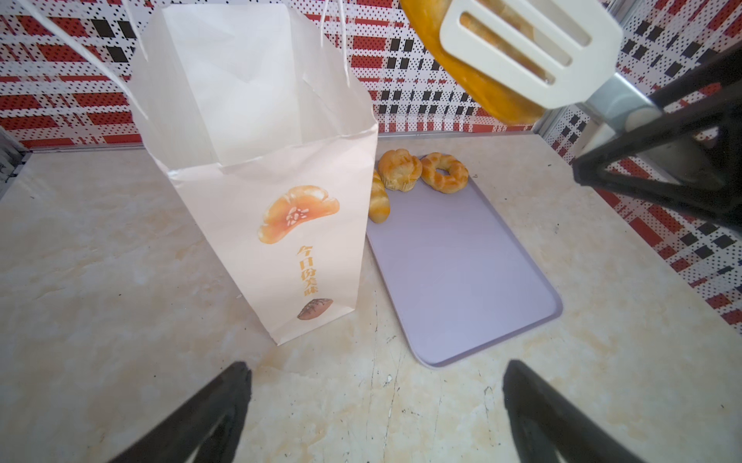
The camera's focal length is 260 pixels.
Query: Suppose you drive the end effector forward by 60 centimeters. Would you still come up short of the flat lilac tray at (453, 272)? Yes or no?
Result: no
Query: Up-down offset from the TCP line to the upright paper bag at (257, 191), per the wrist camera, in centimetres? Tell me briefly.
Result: 3.9 centimeters up in the wrist view.
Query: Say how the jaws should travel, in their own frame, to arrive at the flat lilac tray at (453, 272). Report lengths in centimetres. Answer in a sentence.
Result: The gripper should go 12.8 centimeters right, 16.2 centimeters down and 28.5 centimeters forward.
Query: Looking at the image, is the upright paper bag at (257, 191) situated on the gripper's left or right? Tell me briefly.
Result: The upright paper bag at (257, 191)? left.
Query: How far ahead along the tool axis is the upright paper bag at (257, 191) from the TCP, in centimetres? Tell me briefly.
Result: Looks like 7.9 centimeters.
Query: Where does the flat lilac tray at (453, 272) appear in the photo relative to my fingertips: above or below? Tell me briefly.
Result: In the photo, the flat lilac tray at (453, 272) is above the fingertips.
